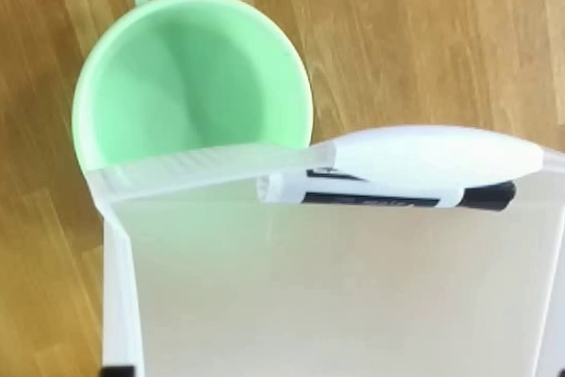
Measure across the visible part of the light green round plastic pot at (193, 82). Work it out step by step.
Actual span ≈ 13.0 cm
Edges: (82, 68), (292, 45)
Span in the image = √((292 - 82)² + (68 - 45)²) = 211 px
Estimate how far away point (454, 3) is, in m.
0.557
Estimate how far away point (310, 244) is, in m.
0.348
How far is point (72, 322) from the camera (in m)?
0.569
